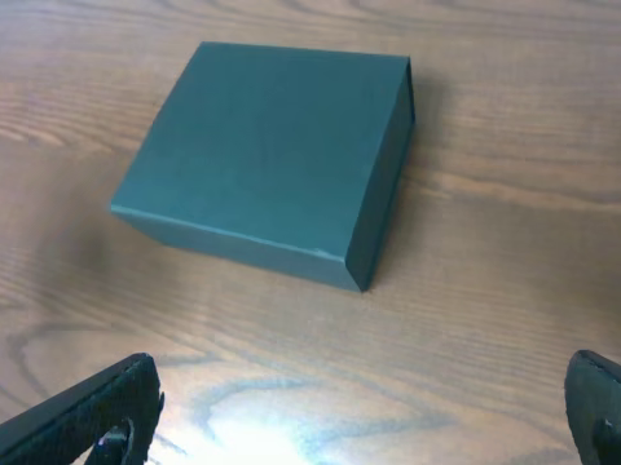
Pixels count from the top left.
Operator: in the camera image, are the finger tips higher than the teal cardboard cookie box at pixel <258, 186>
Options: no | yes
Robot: no
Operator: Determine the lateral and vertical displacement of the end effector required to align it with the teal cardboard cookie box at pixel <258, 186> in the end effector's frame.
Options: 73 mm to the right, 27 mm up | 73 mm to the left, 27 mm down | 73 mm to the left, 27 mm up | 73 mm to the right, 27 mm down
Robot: 73 mm to the left, 27 mm down
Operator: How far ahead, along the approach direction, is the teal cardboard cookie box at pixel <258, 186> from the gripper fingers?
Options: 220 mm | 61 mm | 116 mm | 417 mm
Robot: 220 mm
